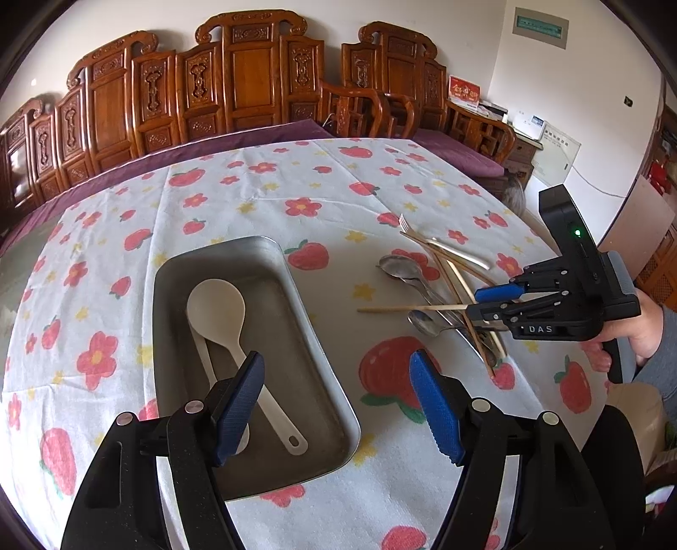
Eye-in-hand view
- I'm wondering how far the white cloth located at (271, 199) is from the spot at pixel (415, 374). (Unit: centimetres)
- I'd say 35.0 cm.
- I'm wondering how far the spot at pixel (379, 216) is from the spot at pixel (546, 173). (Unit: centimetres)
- I'd say 171.0 cm.
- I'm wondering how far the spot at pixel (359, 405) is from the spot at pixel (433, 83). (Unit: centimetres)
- I'd say 170.5 cm.
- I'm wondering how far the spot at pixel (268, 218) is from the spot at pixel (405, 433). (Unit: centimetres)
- I'd say 30.9 cm.
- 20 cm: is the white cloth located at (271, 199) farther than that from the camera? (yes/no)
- Yes
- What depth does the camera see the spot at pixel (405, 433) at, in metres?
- About 0.182 m from the camera.
